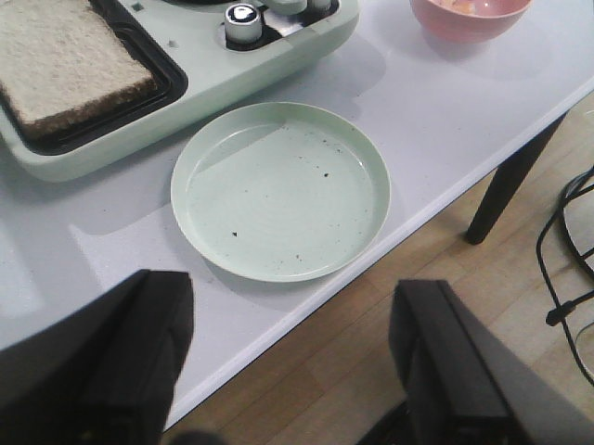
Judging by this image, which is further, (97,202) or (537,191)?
(537,191)

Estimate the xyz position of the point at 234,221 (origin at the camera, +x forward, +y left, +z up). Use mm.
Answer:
(384, 54, -16)

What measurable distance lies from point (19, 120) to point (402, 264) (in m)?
1.058

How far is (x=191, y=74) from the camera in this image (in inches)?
15.67

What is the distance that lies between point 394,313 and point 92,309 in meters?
0.067

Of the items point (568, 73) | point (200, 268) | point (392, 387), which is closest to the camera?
point (200, 268)

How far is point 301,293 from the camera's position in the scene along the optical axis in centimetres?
35.7

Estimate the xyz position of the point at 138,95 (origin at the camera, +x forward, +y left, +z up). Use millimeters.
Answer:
(382, 133, 89)

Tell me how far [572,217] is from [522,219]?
0.493 ft

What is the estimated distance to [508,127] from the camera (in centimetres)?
46.1

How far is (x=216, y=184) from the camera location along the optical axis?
0.402 metres

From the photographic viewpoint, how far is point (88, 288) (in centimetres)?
35.4

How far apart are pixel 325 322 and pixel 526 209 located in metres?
0.703

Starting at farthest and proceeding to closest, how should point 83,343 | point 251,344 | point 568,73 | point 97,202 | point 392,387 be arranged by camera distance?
point 392,387
point 568,73
point 97,202
point 251,344
point 83,343

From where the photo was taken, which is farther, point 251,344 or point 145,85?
point 145,85

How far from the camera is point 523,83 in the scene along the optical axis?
498mm

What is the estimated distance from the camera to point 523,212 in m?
1.354

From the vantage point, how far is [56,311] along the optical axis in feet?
1.130

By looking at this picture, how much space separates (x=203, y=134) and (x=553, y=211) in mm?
1272

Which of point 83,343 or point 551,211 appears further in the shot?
point 551,211

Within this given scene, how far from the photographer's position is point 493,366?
8.0cm

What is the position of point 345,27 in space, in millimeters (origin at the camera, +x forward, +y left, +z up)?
(454, -48, 174)

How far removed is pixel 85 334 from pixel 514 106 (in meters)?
0.493
